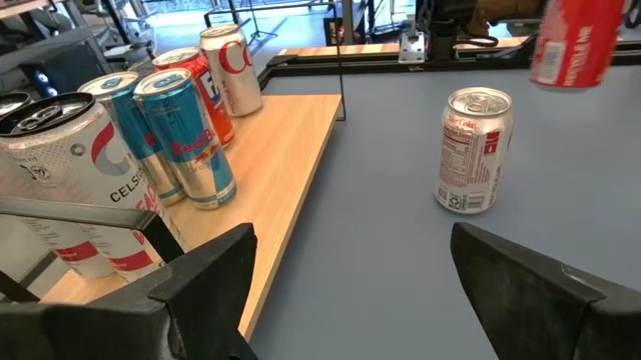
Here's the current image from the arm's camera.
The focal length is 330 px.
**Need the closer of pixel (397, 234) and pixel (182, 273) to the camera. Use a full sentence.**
Measured from the camera, the closer of pixel (397, 234) and pixel (182, 273) is pixel (182, 273).

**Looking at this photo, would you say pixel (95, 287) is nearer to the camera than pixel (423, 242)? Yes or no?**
Yes.

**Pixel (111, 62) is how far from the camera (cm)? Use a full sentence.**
In this image, the depth of pixel (111, 62) is roughly 328 cm.

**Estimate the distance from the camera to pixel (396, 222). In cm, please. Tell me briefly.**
The picture puts pixel (396, 222) at a depth of 38 cm.

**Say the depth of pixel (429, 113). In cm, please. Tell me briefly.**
In camera coordinates, pixel (429, 113) has a depth of 58 cm.

